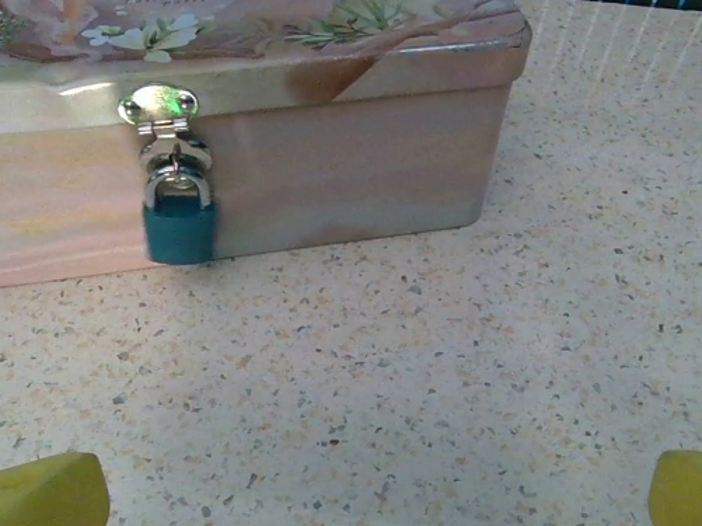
Which half of the picture would contain the padlock near (x=180, y=229), left or right, after a flip that keeps the left and right edges where they are?
A. right
B. left
B. left
If the gripper must move toward the padlock near (x=180, y=229), should it shift right or left in this view?
A. right
B. left
B. left
